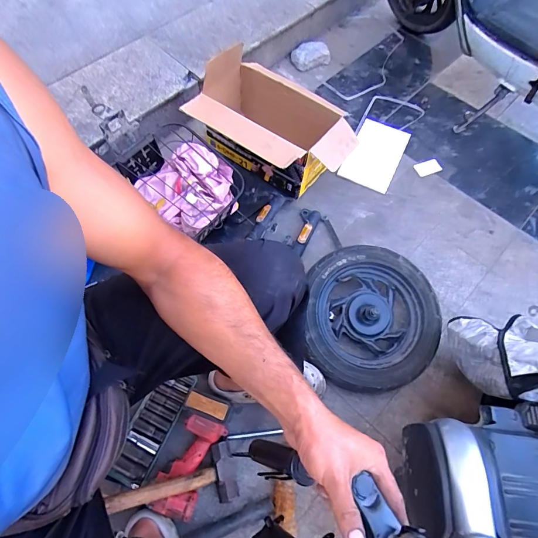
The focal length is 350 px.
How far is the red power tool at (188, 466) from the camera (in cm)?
77.8
